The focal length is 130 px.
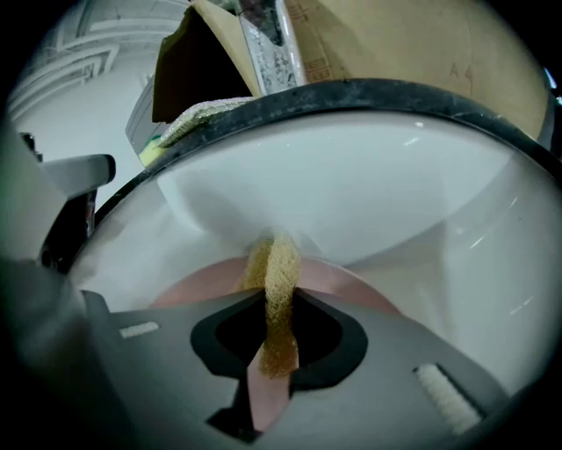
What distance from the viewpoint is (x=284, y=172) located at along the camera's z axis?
90 mm

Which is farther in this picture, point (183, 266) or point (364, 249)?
point (183, 266)

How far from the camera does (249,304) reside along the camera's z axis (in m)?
0.073

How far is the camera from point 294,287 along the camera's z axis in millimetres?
96

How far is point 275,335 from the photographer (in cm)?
8.5

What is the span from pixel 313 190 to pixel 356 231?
48mm

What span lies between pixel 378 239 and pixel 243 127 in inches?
5.02

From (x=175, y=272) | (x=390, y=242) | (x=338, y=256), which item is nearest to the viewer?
(x=390, y=242)

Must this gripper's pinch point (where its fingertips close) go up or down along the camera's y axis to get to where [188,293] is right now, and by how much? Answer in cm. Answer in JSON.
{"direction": "down", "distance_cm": 2.8}

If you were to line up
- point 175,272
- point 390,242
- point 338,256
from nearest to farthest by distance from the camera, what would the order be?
1. point 390,242
2. point 338,256
3. point 175,272

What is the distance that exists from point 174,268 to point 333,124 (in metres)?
0.223

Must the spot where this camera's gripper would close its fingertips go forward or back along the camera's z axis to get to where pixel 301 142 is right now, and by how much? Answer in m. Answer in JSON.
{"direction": "back", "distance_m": 0.033}

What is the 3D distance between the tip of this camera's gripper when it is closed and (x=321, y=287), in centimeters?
4.7

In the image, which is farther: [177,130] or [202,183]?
[202,183]

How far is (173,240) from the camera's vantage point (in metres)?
0.161

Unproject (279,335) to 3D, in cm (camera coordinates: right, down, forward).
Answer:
(-0.2, 8.8, 8.5)

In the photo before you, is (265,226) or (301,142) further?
(265,226)

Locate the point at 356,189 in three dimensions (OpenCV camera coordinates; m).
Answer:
(0.048, -0.022, 0.079)

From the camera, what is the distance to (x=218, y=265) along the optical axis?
142mm

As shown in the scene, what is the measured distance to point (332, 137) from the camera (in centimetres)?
6.5

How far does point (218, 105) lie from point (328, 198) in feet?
0.376

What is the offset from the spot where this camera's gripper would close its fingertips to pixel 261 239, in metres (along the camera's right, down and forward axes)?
(-0.016, -0.035, 0.037)

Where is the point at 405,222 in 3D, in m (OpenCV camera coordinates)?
(0.090, 0.000, 0.076)

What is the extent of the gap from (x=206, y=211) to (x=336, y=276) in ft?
0.525

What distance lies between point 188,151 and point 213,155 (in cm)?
2.7

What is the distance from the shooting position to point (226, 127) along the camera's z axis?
73 mm

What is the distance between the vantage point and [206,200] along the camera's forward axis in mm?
139
